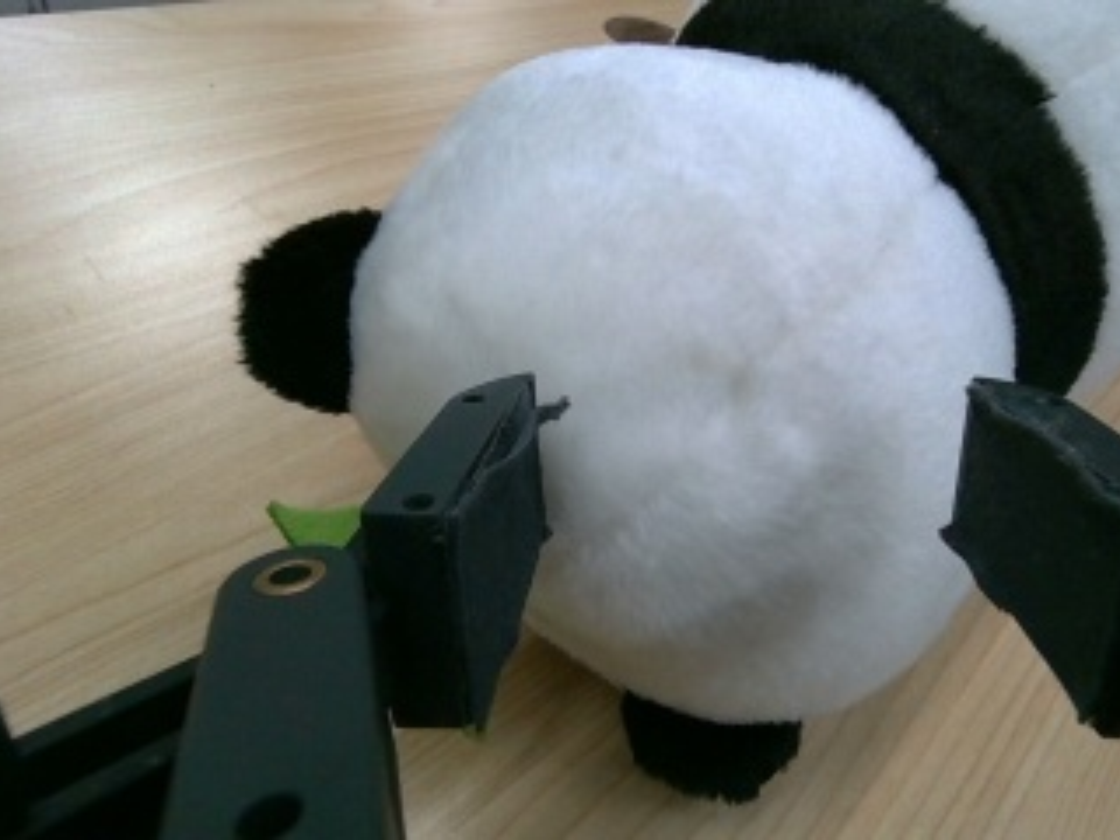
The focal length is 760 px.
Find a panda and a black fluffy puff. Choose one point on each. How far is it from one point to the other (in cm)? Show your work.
Panda: pixel (796, 218), depth ≈ 12.1 cm
Black fluffy puff: pixel (295, 281), depth ≈ 13.6 cm
Difference in the image plane ≈ 8.8 cm
Depth difference = 13.6 − 12.1 = 1.5 cm
Total distance = √(difference in the image plane² + depth difference²) = √(8.8² + 1.5²) = 8.9 cm
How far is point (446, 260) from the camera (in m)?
0.125
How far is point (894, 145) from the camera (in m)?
0.136
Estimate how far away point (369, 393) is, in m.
0.136
